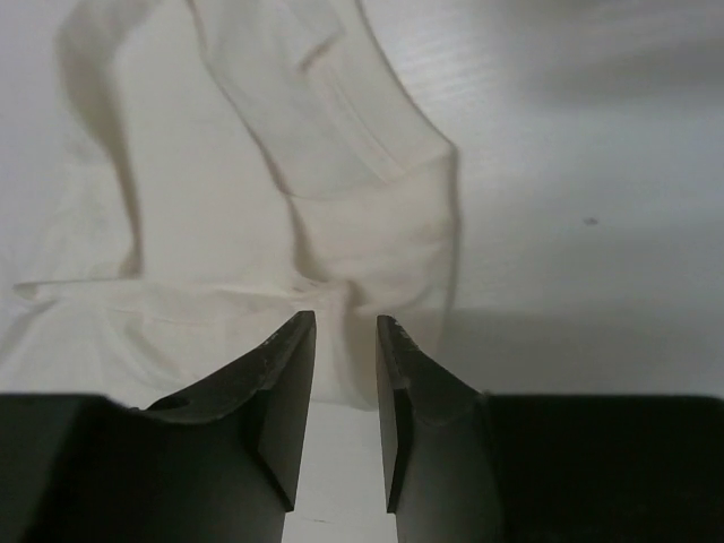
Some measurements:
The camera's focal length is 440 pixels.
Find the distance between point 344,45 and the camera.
Looks like 18.2 cm.

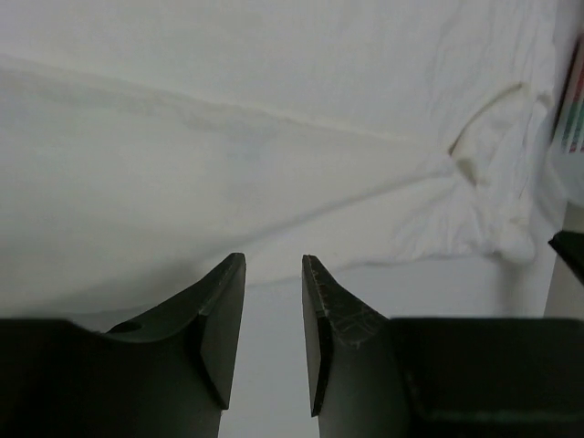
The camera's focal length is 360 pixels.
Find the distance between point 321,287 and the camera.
Looks like 10.4 cm.

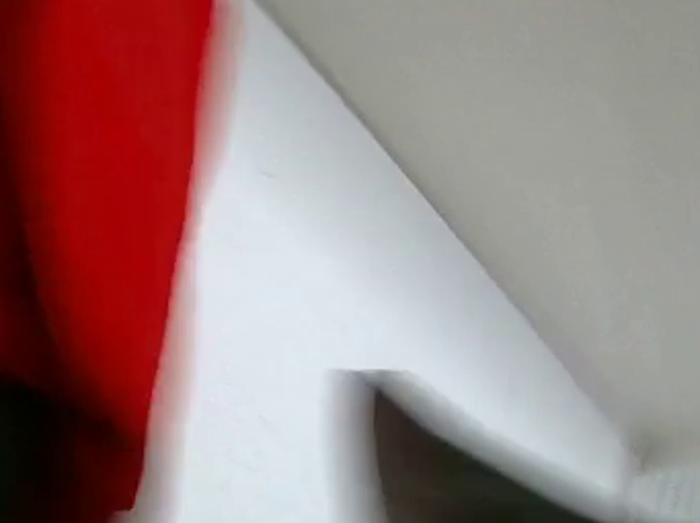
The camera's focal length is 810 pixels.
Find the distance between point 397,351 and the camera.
Looks like 51.7 cm.

